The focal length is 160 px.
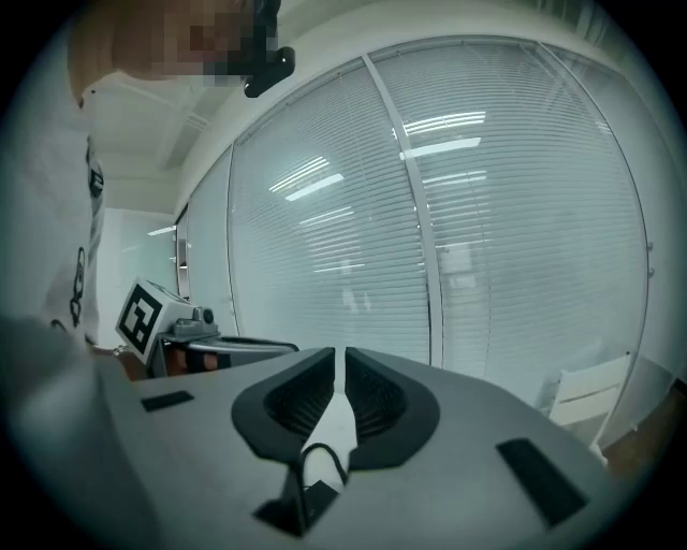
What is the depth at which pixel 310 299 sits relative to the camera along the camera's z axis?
656 millimetres

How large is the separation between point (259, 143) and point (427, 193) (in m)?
1.062

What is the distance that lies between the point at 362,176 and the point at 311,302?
52.5cm

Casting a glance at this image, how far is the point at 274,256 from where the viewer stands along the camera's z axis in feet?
2.424

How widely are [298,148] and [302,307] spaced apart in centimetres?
75.7

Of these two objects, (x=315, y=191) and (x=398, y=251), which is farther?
(x=315, y=191)

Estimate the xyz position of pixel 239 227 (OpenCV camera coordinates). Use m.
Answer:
(-0.634, -0.275, 0.873)

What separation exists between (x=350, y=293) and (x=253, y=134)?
4.157ft

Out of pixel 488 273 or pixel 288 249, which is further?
pixel 288 249

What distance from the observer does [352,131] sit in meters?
0.544

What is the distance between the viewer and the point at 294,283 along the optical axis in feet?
2.262

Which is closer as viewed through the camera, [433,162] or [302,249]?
[433,162]

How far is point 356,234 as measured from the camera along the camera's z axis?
1.831ft

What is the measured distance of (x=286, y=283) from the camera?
711 mm

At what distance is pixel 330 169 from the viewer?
1.947ft

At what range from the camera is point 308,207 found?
25.31 inches

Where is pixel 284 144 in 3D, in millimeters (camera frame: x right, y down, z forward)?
(-315, -684, 707)

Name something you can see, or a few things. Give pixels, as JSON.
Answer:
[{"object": "cord", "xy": [301, 472]}]
